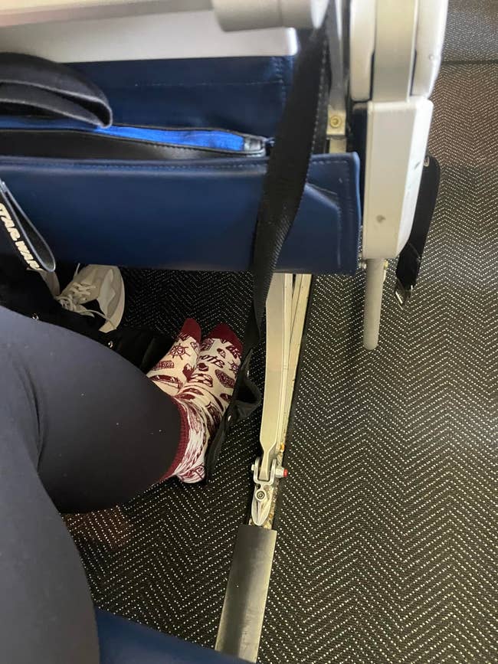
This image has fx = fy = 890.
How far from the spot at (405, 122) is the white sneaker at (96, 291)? The 3D distance between the white sneaker at (96, 291) and the spot at (405, 122) comes to 634 mm.
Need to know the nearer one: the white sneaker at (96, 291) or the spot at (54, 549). Of the two, the white sneaker at (96, 291) and the spot at (54, 549), the one nearest the camera is the spot at (54, 549).
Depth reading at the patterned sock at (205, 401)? The estimated depth of the patterned sock at (205, 401) from the camera is 1246 mm.
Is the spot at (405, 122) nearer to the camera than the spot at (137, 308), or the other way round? In this photo, of the spot at (137, 308) and the spot at (405, 122), the one closer to the camera is the spot at (405, 122).
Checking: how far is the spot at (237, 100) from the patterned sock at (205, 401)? The actual distance between the spot at (237, 100) and the patterned sock at (205, 401) is close to 517 mm.
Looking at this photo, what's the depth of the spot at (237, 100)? The distance from the camera to the spot at (237, 100) is 839 mm.
